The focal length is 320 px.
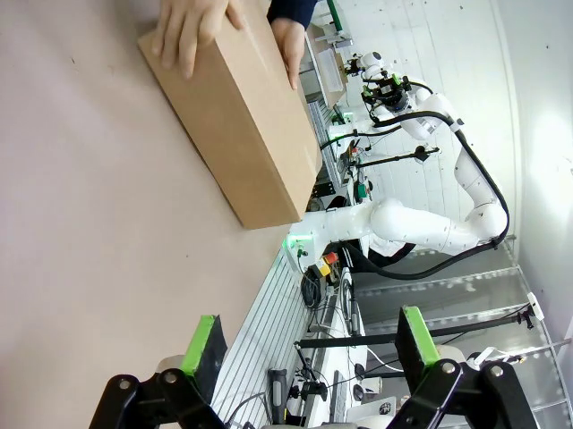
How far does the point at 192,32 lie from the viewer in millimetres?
318

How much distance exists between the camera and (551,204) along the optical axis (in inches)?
90.20

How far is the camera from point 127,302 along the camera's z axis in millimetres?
298

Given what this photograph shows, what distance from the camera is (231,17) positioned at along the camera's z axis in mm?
359

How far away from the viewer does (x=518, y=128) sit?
9.004 feet

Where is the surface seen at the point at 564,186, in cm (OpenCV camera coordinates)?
(238.8, -28.4, 204.4)

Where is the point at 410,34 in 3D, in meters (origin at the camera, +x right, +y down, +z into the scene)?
(1.204, -1.800, 2.640)

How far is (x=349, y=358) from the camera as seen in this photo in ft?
4.057

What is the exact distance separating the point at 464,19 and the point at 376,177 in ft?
6.756

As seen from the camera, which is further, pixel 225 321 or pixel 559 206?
pixel 559 206

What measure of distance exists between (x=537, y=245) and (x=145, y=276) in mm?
3604

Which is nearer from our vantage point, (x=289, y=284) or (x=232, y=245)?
(x=232, y=245)

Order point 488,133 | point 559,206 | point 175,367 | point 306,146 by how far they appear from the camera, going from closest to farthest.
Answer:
point 175,367
point 306,146
point 559,206
point 488,133

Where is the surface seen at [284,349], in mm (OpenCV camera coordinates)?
(-7, 399, 937)

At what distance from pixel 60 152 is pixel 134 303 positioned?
170 mm

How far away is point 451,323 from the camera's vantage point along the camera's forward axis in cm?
284.7

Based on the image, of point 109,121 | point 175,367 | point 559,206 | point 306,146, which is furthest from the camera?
point 559,206

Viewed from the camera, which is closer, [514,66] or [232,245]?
[232,245]

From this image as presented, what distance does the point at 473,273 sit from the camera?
3.231 metres

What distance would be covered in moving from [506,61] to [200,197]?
11.285 feet

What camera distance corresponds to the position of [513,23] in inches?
83.41

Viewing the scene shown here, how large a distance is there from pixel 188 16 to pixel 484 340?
10.262 ft

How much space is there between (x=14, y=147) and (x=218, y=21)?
10.09 inches
